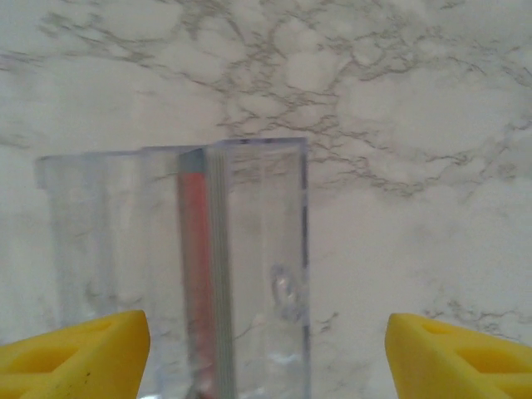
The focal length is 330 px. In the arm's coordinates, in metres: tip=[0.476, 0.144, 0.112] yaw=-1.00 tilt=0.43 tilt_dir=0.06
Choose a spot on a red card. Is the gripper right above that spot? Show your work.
Red card: at (195, 266)
Spot straight below the gripper: (231, 254)
Error right in the picture ≈ -0.020 m
Error up in the picture ≈ -0.006 m
Picture right, in the arm's axes = (cos(yaw), sin(yaw)) = (cos(-1.00), sin(-1.00)) = (0.540, -0.841)
Picture up, in the arm's axes = (-sin(yaw), cos(yaw)) = (0.841, 0.540)
Move = error right * picture right + error up * picture up = -0.020 * (0.540, -0.841) + (-0.006) * (0.841, 0.540) = (-0.016, 0.014) m
New position = tip + move = (0.476, 0.144) + (-0.016, 0.014) = (0.460, 0.158) m
Length of the move = sqrt((-0.016)^2 + 0.014^2) = 0.021 m
Lined up (within 0.02 m)? 0.021 >= 0.02, so no
